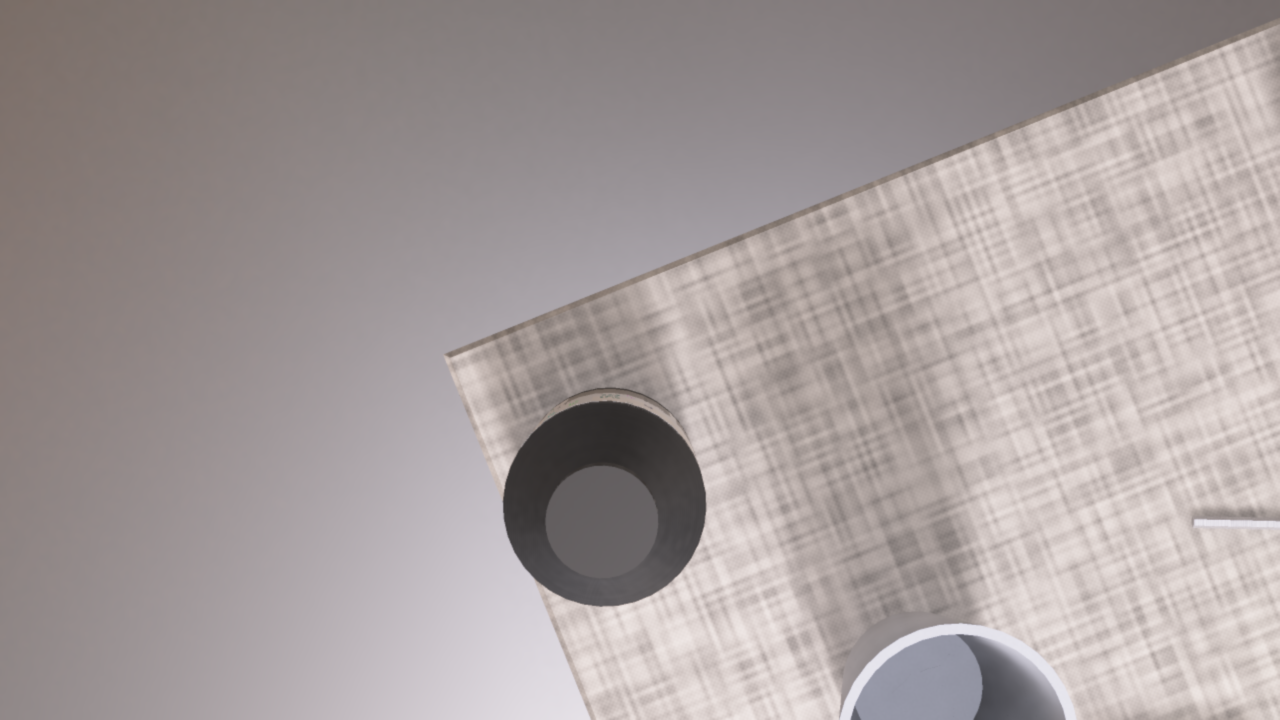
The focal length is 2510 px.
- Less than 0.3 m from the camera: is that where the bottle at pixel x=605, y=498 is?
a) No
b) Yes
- a
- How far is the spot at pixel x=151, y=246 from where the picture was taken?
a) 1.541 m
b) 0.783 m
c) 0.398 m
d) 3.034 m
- a
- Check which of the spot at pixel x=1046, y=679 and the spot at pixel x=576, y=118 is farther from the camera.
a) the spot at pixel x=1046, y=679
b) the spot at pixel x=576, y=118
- b
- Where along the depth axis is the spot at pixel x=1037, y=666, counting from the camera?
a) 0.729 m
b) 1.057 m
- a
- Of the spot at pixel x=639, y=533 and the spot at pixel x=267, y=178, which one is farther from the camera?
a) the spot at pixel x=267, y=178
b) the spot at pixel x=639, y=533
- a
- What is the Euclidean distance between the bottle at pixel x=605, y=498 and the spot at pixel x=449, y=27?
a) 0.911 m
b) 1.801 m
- a
